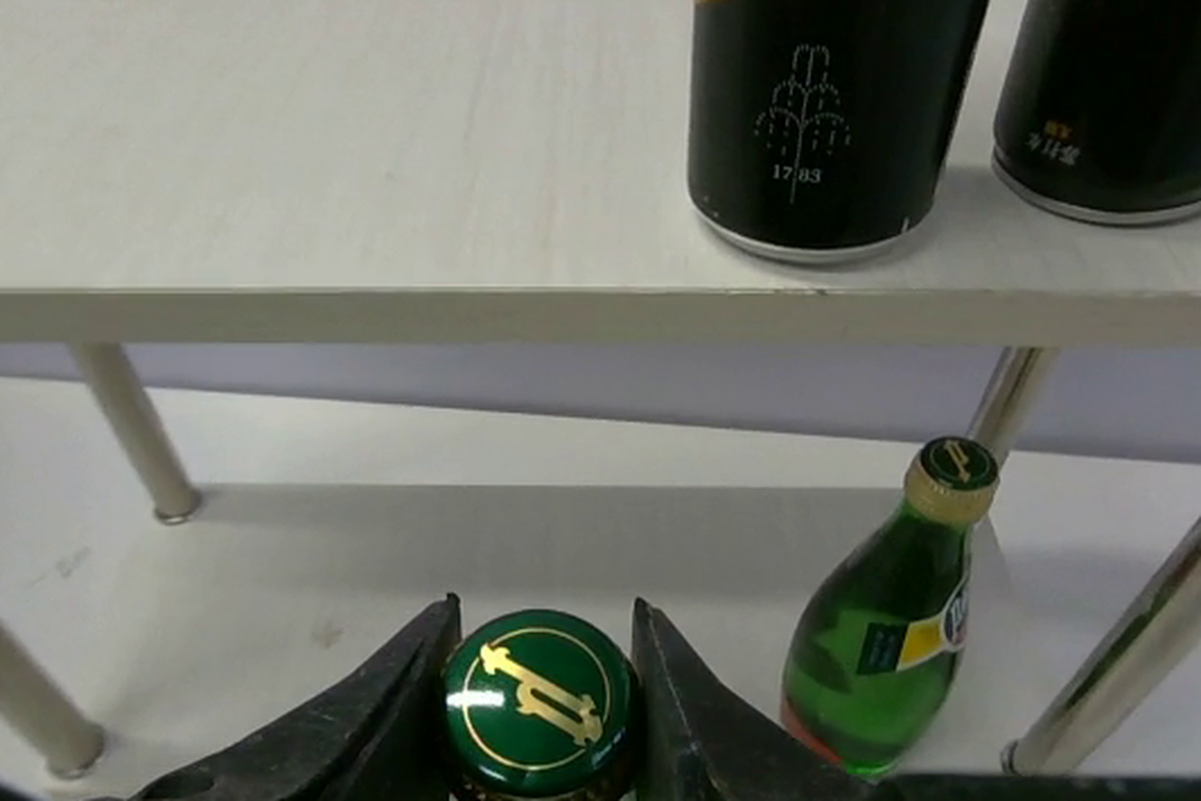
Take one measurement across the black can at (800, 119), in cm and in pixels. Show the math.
True size ≈ 5.5 cm
Opposite edges: (689, 119), (956, 119)
Size in the image = 956 − 689 = 267 px
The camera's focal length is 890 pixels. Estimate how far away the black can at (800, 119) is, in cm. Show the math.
Distance from the camera = focal length × true size ÷ size in the image = 890 × 5.5 ÷ 267 = 18.3 cm
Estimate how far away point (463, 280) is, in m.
0.198
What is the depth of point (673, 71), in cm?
26.6
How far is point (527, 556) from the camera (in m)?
0.504
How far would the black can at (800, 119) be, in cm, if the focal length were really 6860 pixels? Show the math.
Distance from the camera = focal length × true size ÷ size in the image = 6860 × 5.5 ÷ 267 = 141.3 cm
